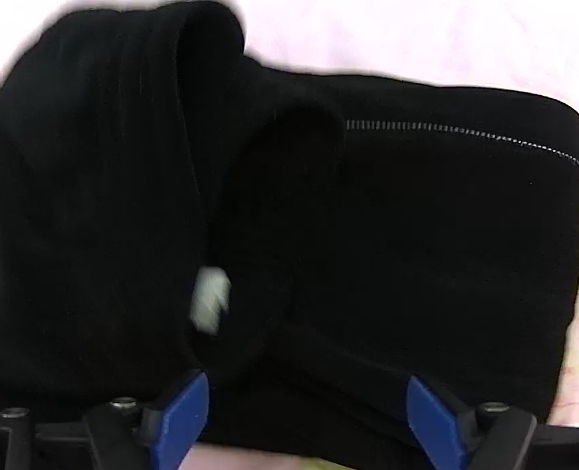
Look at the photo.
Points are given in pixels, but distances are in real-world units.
The estimated distance from point [305, 30] to point [470, 78] is 5.1 in.
As the crow flies, point [514, 0] to point [474, 373] is 12.4 in.
Point [277, 377] is at a depth of 7.9 in.
For point [302, 466] versus point [305, 30], closer to the camera is point [302, 466].
Between point [470, 78] and point [474, 373], the one lying at greater depth is point [470, 78].
Of point [514, 0] and point [318, 462], the one nearer the lens is point [318, 462].
